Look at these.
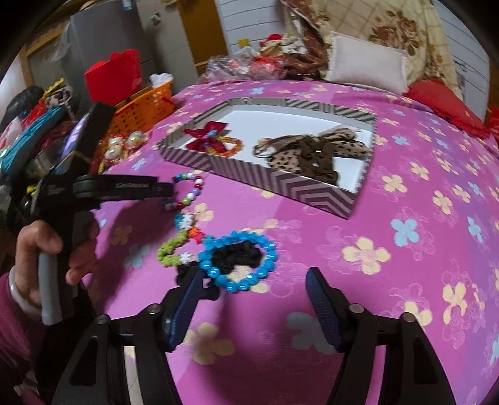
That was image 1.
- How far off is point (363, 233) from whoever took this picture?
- Looks like 16.3 centimeters.
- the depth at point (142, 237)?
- 21.4 centimeters, roughly.
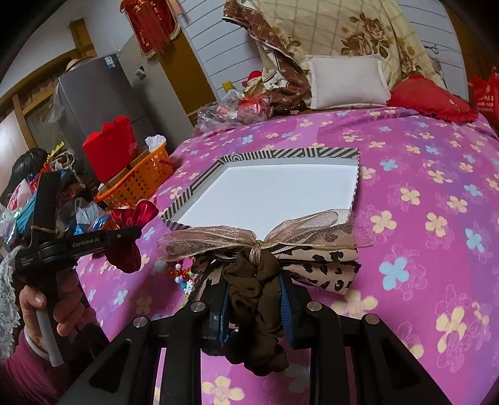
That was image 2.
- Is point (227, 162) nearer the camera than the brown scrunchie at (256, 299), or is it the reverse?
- The brown scrunchie at (256, 299).
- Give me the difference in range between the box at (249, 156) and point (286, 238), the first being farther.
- Close to 30.2 centimeters.
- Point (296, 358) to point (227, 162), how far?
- 44.4 centimeters
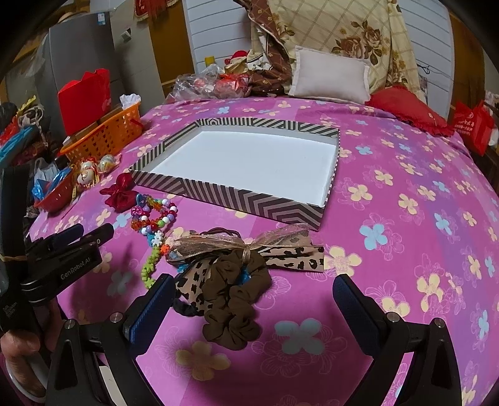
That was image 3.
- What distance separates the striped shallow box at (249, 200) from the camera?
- 20.9 centimeters.
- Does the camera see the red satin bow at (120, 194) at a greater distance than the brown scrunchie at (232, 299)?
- Yes
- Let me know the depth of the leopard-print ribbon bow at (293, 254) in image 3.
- 16.7 centimeters or so.
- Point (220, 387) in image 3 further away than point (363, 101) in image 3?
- No
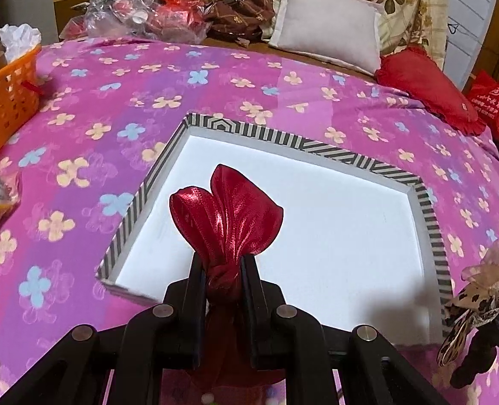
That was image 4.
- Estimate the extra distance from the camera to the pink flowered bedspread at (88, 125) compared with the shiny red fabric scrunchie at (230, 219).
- Approximately 20.7 centimeters.
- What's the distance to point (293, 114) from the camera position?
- I'd say 39.5 centimeters.
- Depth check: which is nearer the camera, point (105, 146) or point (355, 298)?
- I'd say point (355, 298).
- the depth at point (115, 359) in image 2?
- I'd say 4.3 centimeters.
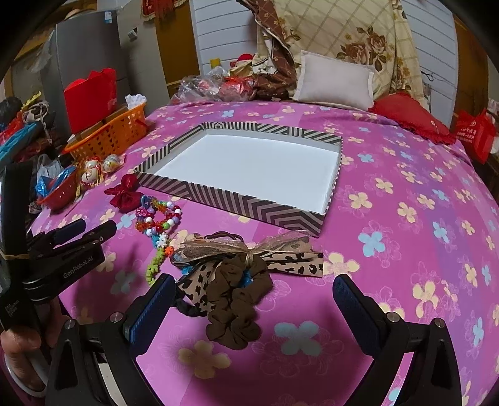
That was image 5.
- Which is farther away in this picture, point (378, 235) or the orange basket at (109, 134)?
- The orange basket at (109, 134).
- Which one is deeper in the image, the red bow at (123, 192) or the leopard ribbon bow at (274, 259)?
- The red bow, I'd say.
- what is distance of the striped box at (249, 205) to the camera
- Roughly 21.9 centimeters.
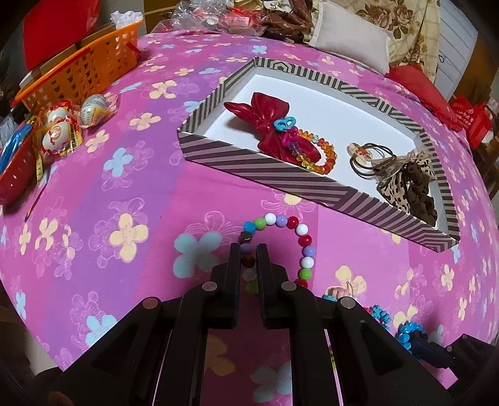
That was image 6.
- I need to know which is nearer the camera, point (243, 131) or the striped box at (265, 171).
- Pretty sure it's the striped box at (265, 171).
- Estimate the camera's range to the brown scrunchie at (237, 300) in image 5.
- 14.9 centimeters or so.
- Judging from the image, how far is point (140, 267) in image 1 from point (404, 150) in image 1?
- Looks like 42.7 centimeters.
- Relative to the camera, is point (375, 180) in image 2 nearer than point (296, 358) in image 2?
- No
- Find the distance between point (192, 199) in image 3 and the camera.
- I'd estimate 26.3 centimeters.
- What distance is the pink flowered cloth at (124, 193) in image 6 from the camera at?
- I'd say 15.5 centimeters.
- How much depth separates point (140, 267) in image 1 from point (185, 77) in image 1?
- 103.0 centimeters, approximately.
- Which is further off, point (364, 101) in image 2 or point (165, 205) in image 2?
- Point (364, 101) in image 2 is the more distant one.
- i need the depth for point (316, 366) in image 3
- Looks like 11.3 centimeters.
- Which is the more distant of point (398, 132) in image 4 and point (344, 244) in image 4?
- It would be point (398, 132) in image 4.
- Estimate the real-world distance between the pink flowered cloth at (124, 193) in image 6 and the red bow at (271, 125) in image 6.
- 15.7 centimeters
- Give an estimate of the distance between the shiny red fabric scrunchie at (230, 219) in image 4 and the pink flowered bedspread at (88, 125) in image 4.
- Straight line: 32.9 centimeters.
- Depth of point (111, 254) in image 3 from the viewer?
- 21.0 centimeters.
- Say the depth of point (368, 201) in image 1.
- About 18.5 centimeters from the camera.
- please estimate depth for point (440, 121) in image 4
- It's 59.1 centimeters away.
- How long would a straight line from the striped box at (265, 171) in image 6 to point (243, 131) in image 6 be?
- Straight line: 7.4 centimeters.
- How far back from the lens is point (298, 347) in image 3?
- The depth is 12.7 centimeters.
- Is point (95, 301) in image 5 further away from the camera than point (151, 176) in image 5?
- No
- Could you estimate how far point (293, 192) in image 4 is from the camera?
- Looks like 29.8 centimeters.
